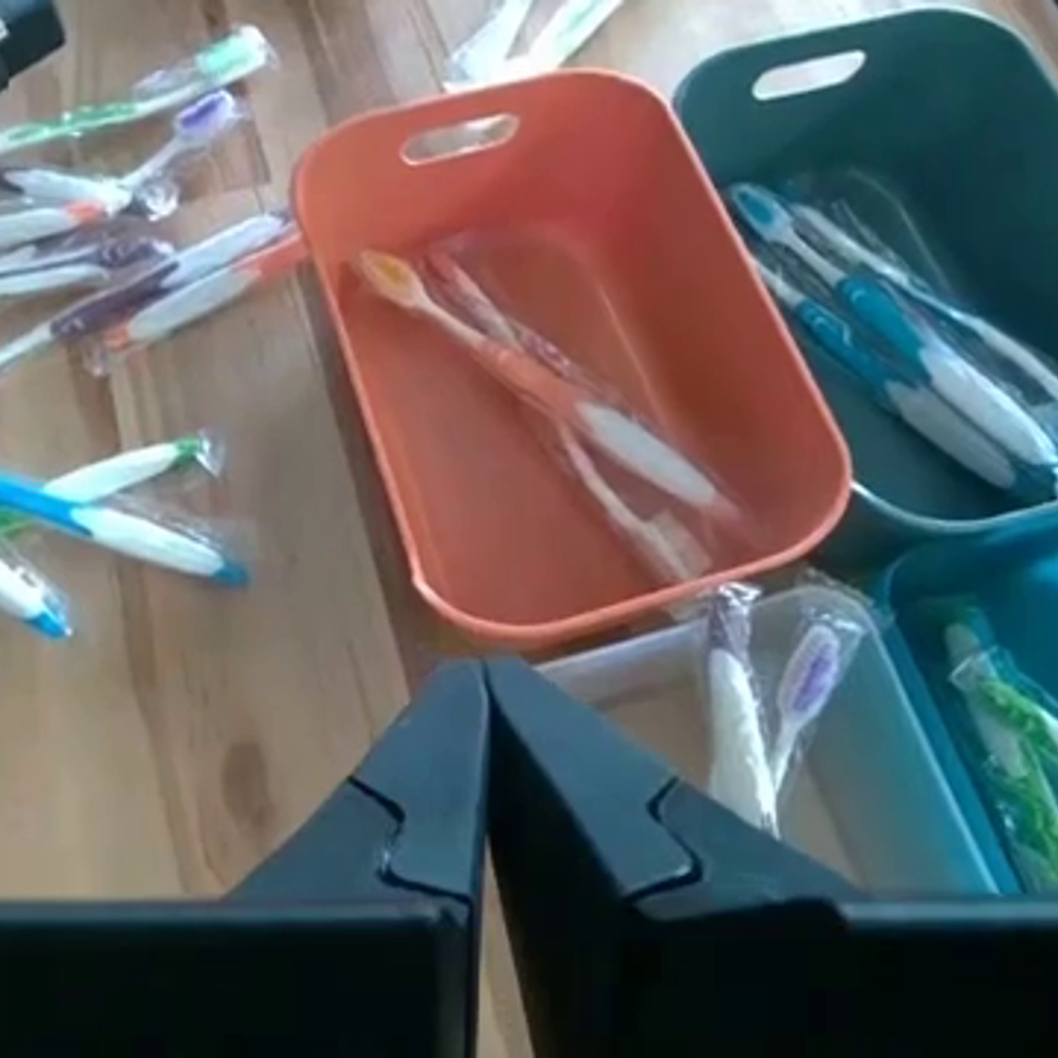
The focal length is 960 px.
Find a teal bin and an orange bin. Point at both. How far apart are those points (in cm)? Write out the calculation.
Teal bin: pixel (944, 130), depth ≈ 39.8 cm
Orange bin: pixel (615, 263), depth ≈ 40.5 cm
Gap in the image plane ≈ 14.8 cm
Depth gap = 40.5 - 39.8 = 0.7 cm
Straight-line distance = sqrt(gap in the image plane^2 + depth gap^2) = sqrt(14.8^2 + 0.7^2) = 14.8 cm
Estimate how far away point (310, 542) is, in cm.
37.6
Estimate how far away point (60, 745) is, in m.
0.35
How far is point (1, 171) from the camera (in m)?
0.43
